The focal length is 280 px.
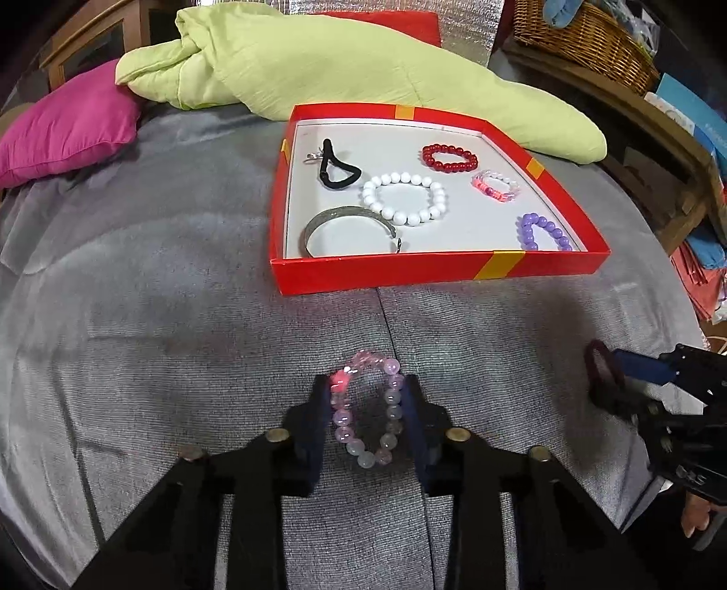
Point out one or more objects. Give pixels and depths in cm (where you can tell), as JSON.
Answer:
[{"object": "silver bangle", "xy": [350, 220]}, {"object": "magenta cushion", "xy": [68, 122]}, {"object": "grey bedspread", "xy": [159, 317], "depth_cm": 13.8}, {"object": "black hair tie", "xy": [336, 167]}, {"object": "red tray", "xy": [409, 269], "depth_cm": 15.2}, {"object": "small clear-pink bracelet", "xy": [495, 184]}]

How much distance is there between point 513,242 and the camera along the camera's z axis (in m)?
0.192

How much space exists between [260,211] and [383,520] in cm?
21.5

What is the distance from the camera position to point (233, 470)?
0.198 ft

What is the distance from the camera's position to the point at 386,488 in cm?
10.6

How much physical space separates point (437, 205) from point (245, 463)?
0.200 m

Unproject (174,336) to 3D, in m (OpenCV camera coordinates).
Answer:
(-0.108, 0.014, 0.133)

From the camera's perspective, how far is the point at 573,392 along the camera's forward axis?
0.132m

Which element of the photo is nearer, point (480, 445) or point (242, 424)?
point (480, 445)

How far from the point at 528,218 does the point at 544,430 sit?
17.0 centimetres

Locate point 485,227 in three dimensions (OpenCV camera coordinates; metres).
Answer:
(0.095, -0.066, 0.197)

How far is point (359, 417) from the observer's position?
12.2 cm

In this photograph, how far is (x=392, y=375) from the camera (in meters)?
0.129

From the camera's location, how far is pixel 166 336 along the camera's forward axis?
132 mm

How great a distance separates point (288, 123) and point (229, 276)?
18.3 cm

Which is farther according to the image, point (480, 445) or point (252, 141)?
point (252, 141)

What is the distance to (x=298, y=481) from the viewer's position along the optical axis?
63 millimetres
